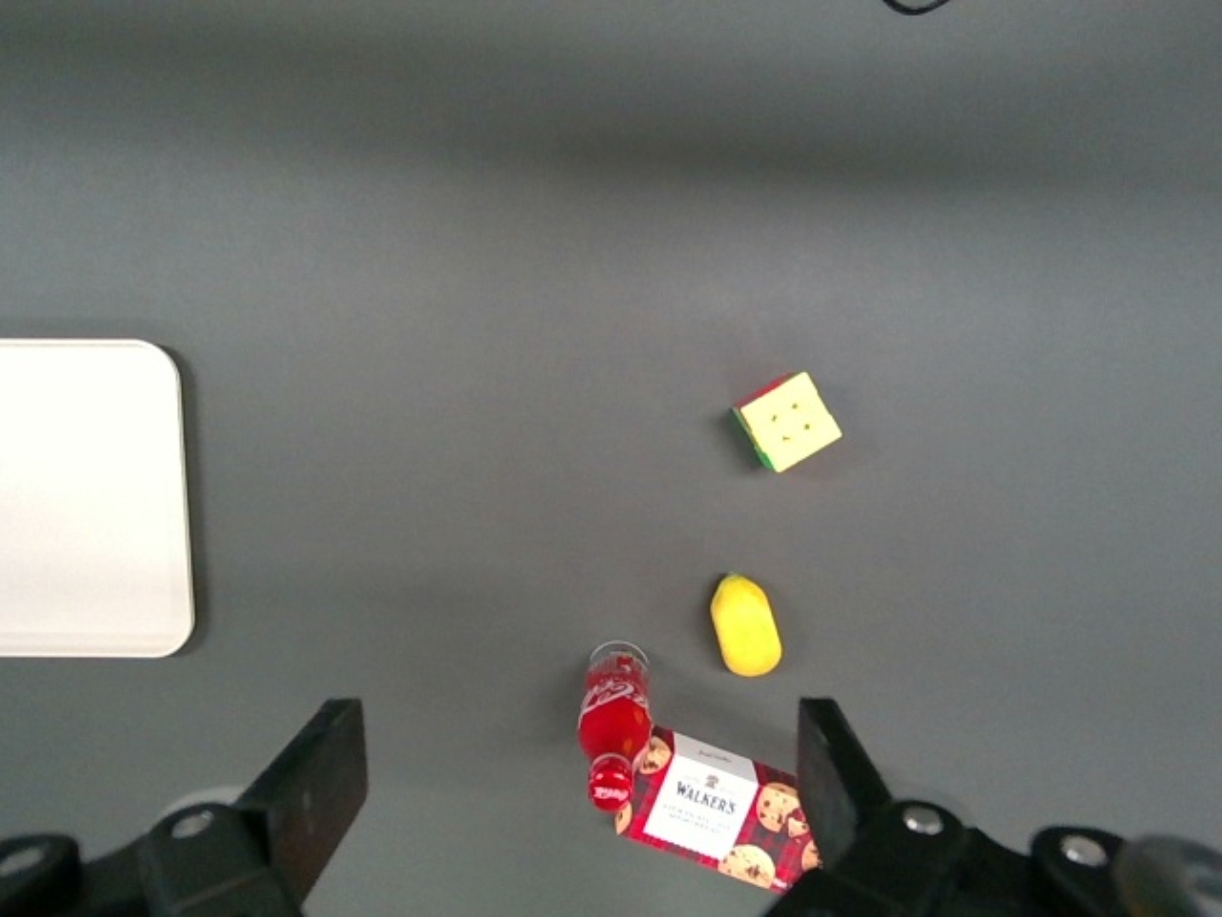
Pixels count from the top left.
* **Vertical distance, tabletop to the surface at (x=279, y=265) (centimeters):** 0
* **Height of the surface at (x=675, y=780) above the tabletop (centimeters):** 4
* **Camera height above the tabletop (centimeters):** 61
